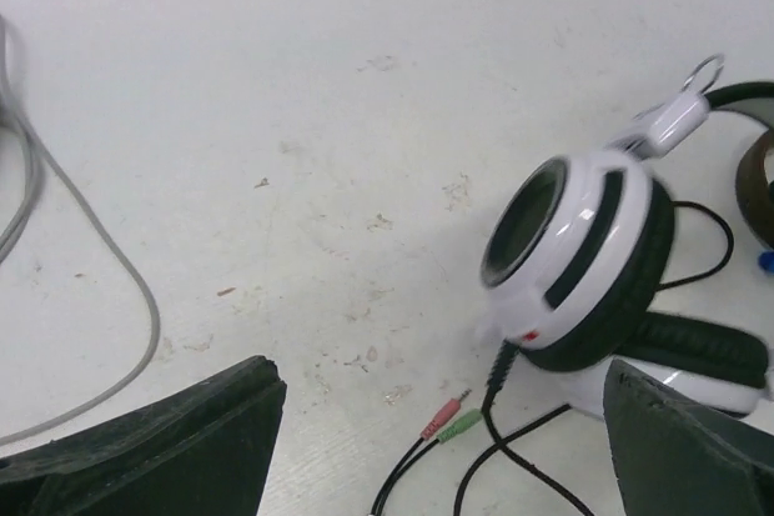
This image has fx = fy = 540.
**For someone facing the lens head-on, which arm, left or right, would have to reach across their body to touch the ear cup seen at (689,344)?**
right

**Nudging the ear cup so it sits further from the image's vertical centre line means moving it which way, right or left?**
right

